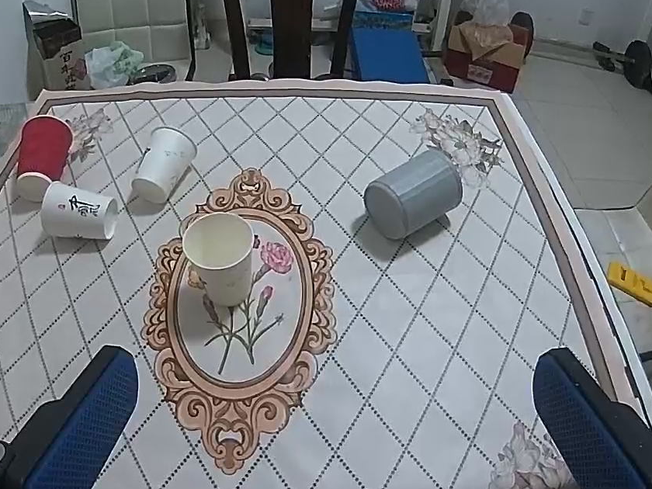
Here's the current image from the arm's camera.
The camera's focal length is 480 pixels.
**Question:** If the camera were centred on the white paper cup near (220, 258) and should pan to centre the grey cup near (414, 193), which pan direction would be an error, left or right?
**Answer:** left

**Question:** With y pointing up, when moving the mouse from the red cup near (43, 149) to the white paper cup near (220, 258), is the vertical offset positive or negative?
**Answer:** negative

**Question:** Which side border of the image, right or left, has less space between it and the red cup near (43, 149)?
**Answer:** left

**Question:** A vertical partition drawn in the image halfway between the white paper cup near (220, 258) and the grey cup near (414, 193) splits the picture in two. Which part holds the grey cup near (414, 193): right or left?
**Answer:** right

